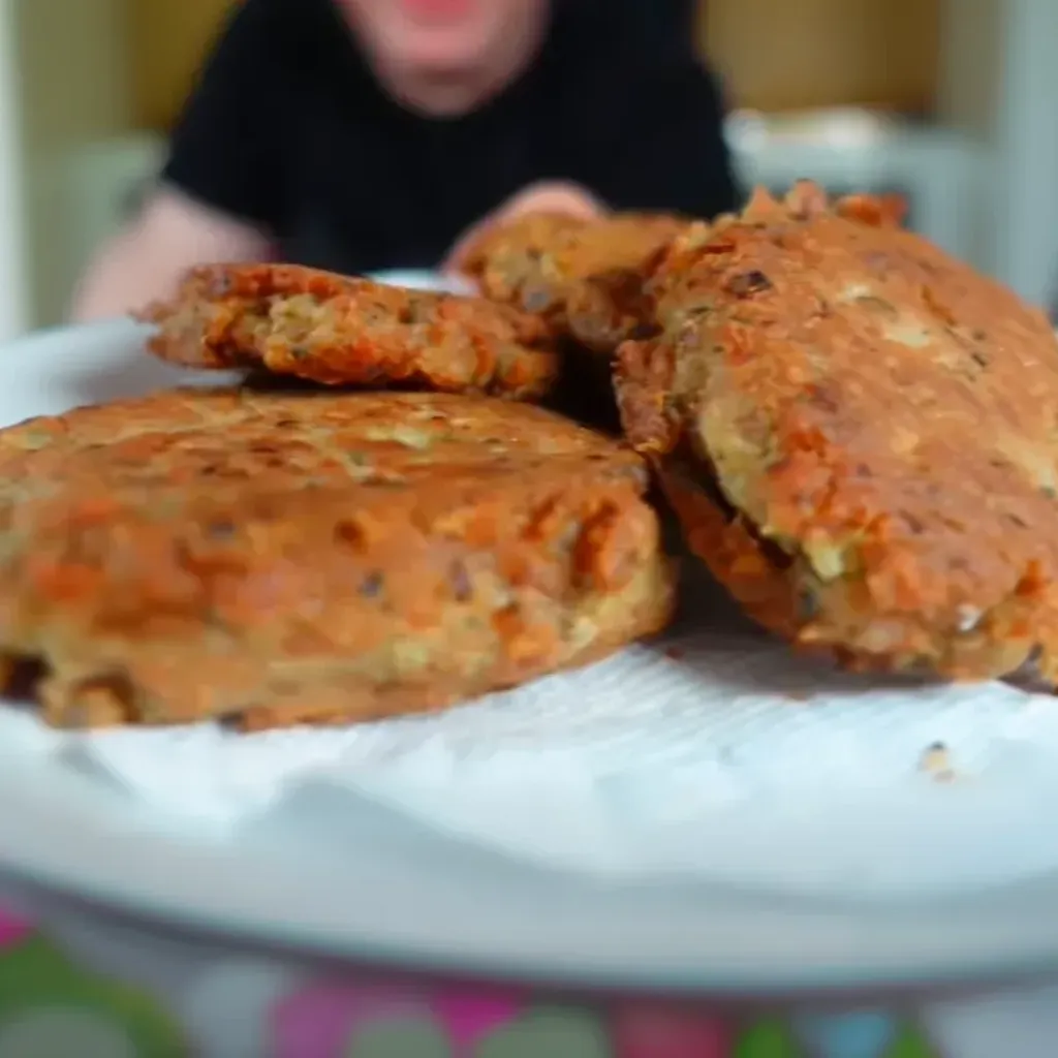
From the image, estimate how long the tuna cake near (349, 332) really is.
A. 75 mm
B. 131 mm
A
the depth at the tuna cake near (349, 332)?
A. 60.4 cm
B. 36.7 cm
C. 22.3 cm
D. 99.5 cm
B
